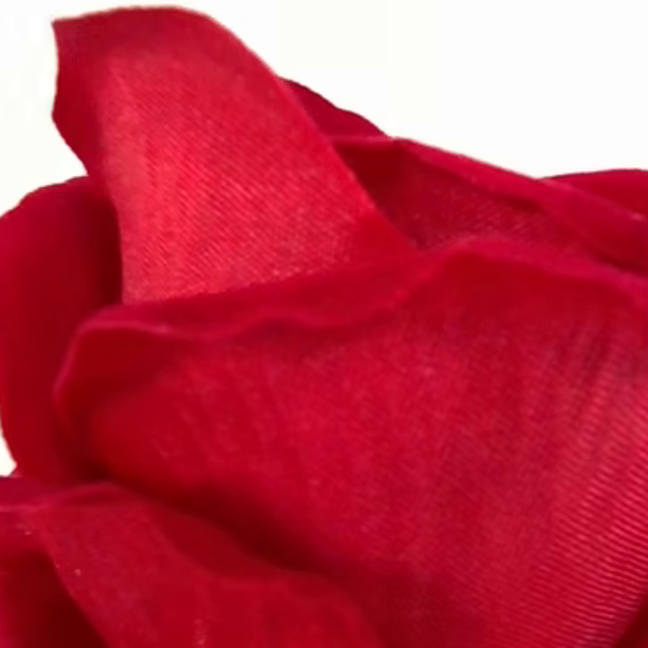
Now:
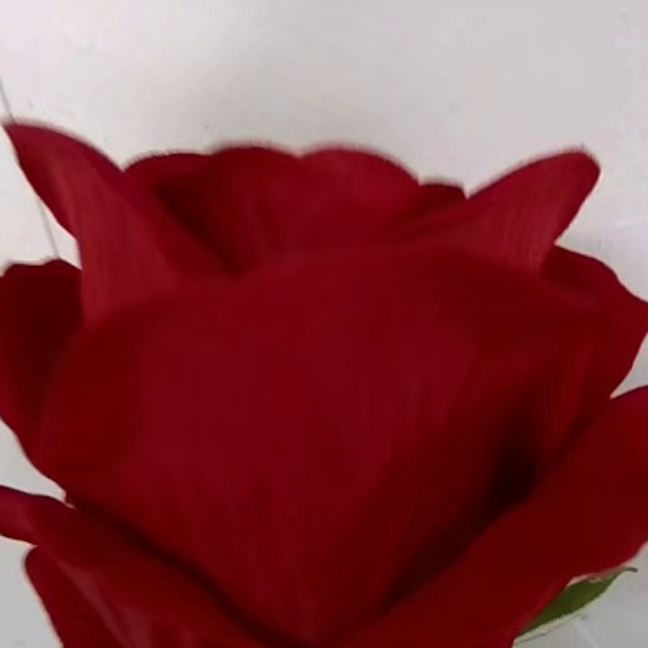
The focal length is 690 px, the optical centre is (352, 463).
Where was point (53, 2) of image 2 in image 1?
out of view
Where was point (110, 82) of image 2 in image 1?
out of view
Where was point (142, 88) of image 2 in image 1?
out of view
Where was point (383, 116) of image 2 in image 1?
out of view
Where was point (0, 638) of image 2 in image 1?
out of view
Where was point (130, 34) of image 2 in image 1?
out of view
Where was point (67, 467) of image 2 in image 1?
on the gripper
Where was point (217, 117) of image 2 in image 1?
out of view
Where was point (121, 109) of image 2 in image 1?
out of view
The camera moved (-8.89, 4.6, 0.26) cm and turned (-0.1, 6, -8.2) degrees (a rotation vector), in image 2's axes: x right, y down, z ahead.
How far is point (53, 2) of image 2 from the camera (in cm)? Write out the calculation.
Same point in image 1: out of view, so can't triangulate
Depth: about 10.5 cm
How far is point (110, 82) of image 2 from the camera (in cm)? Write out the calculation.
Same point in image 1: out of view, so can't triangulate
Depth: about 10.7 cm
